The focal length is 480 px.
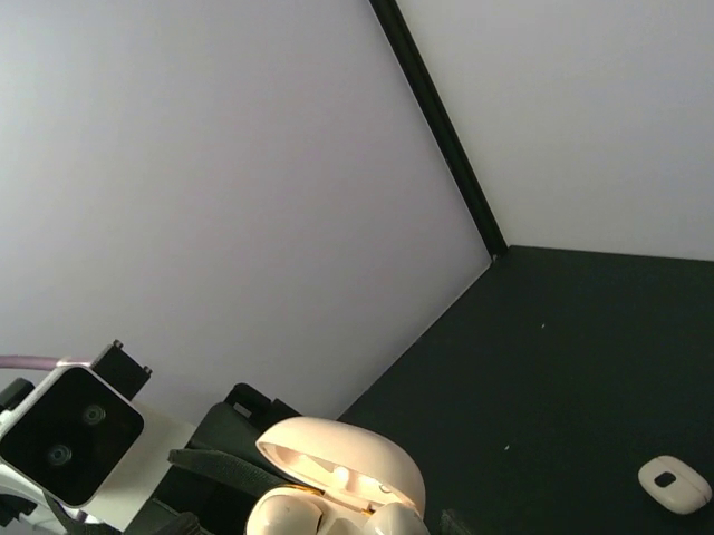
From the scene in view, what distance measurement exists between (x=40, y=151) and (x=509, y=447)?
2.332ft

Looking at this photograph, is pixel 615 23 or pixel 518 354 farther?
pixel 518 354

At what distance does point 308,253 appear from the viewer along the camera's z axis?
2.665 feet

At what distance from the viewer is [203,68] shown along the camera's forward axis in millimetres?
687

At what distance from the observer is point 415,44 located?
863 mm

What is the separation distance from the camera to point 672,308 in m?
0.69

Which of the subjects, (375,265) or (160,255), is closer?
(160,255)

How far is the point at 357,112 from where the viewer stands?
83.8 cm

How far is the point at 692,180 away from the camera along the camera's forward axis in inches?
26.75

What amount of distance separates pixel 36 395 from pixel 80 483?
3.7cm

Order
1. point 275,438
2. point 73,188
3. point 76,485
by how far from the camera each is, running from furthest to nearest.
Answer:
1. point 73,188
2. point 76,485
3. point 275,438

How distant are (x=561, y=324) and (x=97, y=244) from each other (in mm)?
690

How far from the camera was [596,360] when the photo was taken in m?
0.68

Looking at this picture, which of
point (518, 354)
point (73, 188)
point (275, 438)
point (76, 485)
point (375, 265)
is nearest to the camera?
point (275, 438)

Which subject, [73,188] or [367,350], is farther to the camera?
[367,350]

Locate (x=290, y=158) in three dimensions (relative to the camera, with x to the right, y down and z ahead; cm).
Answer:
(-10.9, -17.6, 77.8)

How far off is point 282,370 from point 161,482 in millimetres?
636

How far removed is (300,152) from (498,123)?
0.34 metres

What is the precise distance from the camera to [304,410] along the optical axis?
83.5 cm

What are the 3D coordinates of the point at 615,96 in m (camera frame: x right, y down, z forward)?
(0.342, -0.229, 0.679)

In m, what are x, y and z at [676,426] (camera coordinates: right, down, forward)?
(0.343, 0.172, 0.555)

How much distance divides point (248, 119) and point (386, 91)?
0.27 meters

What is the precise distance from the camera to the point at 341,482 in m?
0.13
